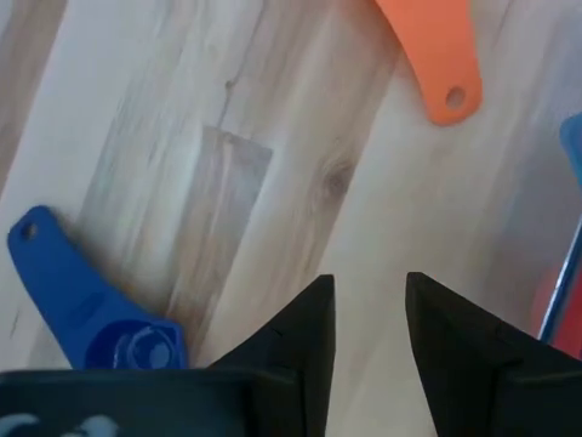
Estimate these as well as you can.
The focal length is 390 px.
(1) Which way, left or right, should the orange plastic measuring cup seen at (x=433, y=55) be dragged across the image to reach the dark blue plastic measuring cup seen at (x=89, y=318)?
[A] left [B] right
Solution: A
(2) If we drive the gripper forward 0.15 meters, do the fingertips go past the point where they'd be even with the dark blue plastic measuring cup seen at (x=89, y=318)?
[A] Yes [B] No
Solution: A
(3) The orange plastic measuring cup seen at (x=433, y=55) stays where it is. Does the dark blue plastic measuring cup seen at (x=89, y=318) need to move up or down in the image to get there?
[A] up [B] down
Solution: A
